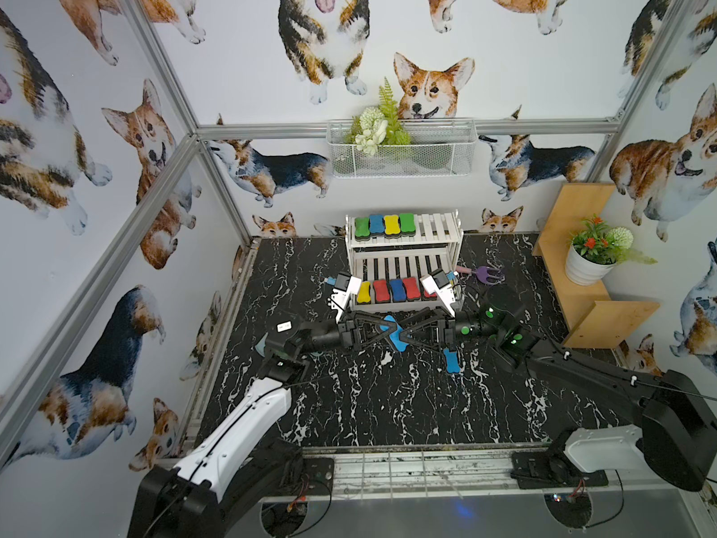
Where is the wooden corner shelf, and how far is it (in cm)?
(592, 320), 83.1 cm
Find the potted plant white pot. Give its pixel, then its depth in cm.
(596, 248), 90.2 cm
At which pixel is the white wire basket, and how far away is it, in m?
(433, 141), 0.955 m
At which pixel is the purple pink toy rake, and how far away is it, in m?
(485, 273), 1.131 m
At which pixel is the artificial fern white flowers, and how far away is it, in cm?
(374, 127), 80.4 cm
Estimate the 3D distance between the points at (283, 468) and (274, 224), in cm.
83.8
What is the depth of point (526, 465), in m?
0.758
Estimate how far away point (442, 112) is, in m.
0.939
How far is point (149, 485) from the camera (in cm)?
40.3
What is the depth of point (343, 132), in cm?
93.5
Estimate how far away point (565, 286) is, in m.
1.010
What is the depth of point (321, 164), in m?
1.055
